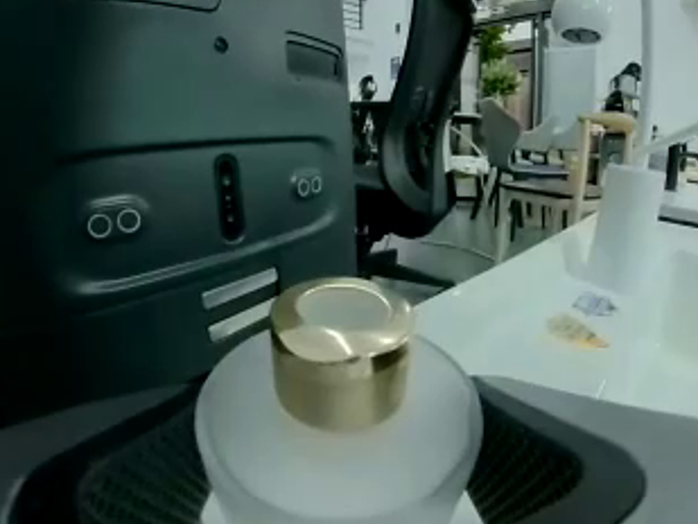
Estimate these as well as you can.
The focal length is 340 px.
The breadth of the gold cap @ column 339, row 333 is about 1.0 inches.
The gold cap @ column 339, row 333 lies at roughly 2.4 inches from the camera.
